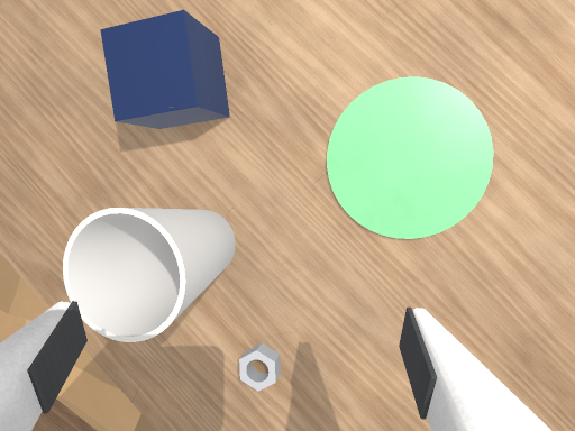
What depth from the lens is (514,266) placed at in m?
0.272

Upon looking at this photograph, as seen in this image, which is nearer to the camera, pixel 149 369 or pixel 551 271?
pixel 551 271

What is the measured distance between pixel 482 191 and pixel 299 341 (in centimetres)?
15.7

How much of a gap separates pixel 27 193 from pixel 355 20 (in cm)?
27.8

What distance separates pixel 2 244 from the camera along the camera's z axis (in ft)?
1.170

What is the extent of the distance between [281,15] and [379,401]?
0.267 m

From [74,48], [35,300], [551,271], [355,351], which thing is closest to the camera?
[551,271]

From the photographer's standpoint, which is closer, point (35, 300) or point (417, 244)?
point (417, 244)

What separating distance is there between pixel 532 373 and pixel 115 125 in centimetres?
33.0

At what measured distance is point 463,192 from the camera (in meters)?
0.271

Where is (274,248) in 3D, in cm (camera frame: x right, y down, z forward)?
(-0.9, 2.3, 30.6)

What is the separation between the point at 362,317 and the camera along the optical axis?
0.974 ft

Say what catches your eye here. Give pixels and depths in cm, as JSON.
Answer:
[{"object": "cube", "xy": [165, 72], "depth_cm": 25.2}, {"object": "coaster", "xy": [410, 157], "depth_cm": 27.5}, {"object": "nut", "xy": [255, 375], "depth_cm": 31.2}, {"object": "cup", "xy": [143, 266], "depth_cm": 28.2}]

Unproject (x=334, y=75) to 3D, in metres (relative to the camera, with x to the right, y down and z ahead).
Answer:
(0.030, -0.091, 0.284)

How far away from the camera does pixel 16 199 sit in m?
0.349

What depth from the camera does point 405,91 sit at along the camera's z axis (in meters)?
0.272

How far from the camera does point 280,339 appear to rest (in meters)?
0.312

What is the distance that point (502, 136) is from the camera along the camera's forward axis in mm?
266
